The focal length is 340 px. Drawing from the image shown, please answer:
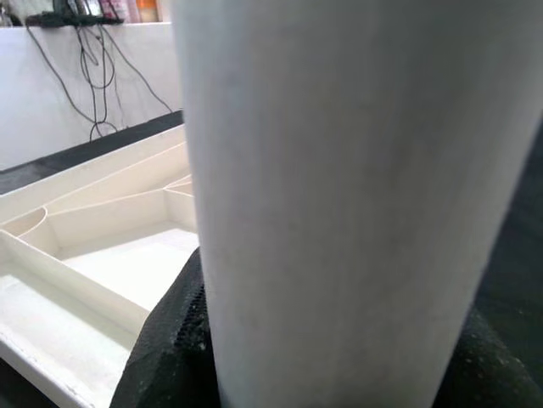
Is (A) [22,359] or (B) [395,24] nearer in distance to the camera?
(B) [395,24]

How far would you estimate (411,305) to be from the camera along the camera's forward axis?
5.2 cm

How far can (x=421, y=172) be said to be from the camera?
43 millimetres

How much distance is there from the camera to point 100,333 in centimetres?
18.8

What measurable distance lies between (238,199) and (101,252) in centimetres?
25.3

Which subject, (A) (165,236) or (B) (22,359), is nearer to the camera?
(B) (22,359)

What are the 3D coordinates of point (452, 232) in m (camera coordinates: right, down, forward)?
(0.025, 0.004, 0.048)

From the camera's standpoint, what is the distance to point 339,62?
3.8 cm

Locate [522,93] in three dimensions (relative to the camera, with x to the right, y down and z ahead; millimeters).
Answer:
(31, -13, 43)

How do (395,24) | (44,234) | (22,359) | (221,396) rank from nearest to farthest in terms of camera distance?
(395,24), (221,396), (22,359), (44,234)

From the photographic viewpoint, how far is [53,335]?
7.36 inches

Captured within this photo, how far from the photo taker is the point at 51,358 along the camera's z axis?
0.17 meters

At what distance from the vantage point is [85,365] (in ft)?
0.56

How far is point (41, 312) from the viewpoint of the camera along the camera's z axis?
0.20 m

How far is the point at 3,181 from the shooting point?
0.36 metres

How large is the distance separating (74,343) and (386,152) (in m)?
0.20

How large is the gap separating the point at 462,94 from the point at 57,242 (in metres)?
0.29

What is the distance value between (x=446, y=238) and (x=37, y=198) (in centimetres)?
30.9

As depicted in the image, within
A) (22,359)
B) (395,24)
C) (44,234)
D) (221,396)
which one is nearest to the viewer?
(395,24)

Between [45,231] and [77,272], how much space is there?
0.249ft

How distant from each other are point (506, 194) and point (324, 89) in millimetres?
34

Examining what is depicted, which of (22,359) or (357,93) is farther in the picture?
(22,359)

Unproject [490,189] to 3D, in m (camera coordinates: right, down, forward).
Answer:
(0.031, -0.002, 0.048)
